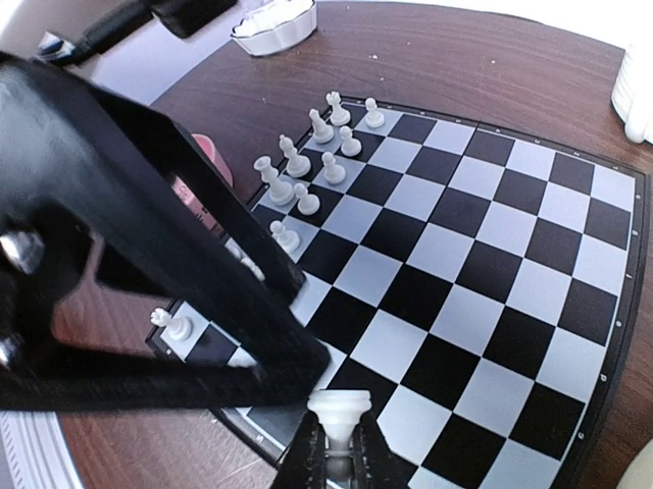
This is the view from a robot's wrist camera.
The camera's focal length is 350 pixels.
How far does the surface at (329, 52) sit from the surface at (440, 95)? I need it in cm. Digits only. 18.9
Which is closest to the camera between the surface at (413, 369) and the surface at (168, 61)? surface at (413, 369)
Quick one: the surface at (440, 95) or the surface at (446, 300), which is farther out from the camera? surface at (440, 95)
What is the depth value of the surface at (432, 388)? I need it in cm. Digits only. 15.9
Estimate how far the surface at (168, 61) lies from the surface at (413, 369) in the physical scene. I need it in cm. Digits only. 67.4
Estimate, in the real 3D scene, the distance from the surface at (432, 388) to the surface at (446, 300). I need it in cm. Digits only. 4.9
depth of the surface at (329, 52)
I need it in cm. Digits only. 40.9
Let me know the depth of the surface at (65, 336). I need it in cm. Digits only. 28.9
